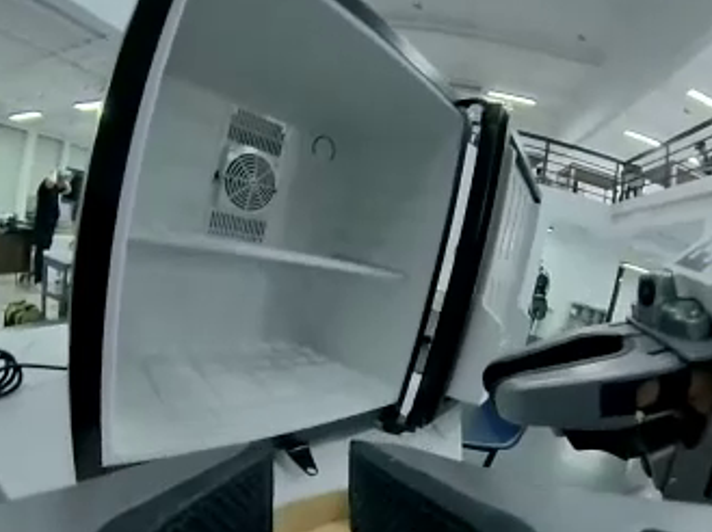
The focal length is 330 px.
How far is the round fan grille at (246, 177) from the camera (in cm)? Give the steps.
Actual span ≈ 7.7 cm
Opposite edges: (231, 162), (269, 200)
Span in the image = √((269 - 231)² + (200 - 162)²) = 54 px
Depth = focal length · actual span / span in the image = 330 · 7.7 / 54 = 47.1 cm
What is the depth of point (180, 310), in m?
0.43
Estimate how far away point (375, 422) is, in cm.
46.4
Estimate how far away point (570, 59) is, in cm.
393.8
